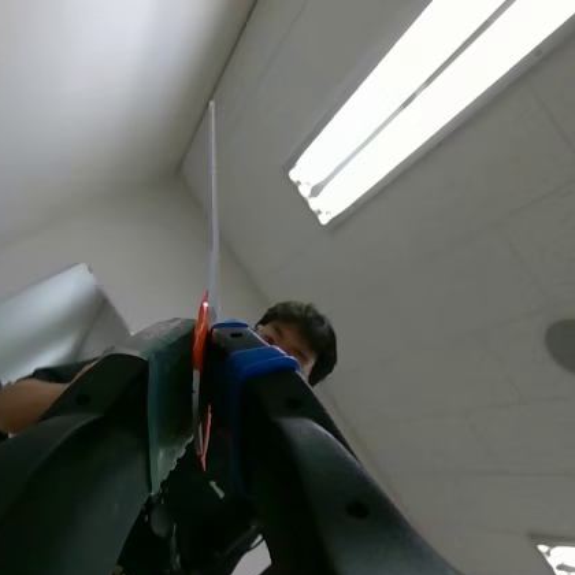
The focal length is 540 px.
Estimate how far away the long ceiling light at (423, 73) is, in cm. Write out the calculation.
Actual span: about 25.5 cm
Opposite edges: (397, 43), (459, 115)
Apparent span = sqrt((459 - 397)^2 + (115 - 43)^2) = 95 px
Depth = focal length * actual span / apparent span = 540 * 25.5 / 95 = 144.9 cm
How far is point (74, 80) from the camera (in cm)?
157.4
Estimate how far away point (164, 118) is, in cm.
209.6
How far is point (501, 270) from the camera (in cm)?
158.6
